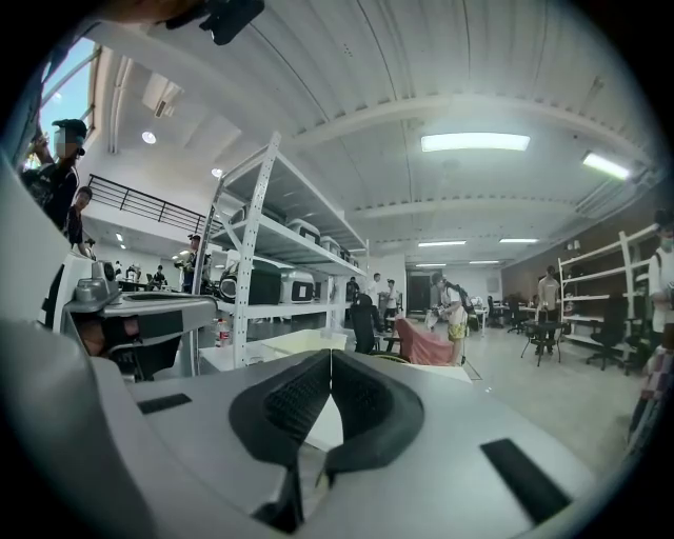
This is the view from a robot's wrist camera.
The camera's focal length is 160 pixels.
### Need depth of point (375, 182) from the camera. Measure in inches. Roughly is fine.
89 inches

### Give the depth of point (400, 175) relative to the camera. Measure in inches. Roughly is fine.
80 inches

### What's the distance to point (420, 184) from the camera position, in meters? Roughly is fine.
2.15 meters

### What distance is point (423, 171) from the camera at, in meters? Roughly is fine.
1.86 meters

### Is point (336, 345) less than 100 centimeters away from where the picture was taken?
yes

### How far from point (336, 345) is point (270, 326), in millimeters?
3440 millimeters

